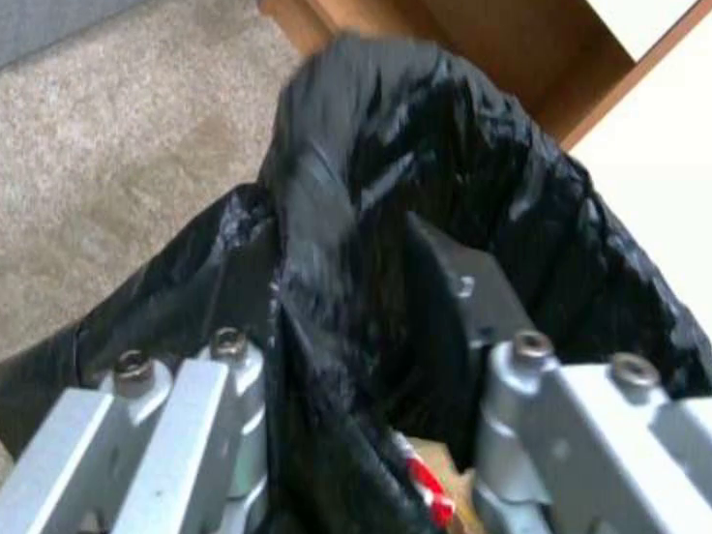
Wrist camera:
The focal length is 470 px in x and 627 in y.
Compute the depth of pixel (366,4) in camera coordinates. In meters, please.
Around 0.724 m.
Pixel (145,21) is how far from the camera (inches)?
Depth: 19.8 in.
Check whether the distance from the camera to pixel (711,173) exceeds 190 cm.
No
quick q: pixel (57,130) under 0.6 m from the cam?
Yes
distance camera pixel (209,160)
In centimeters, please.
It's 47.5 cm away.
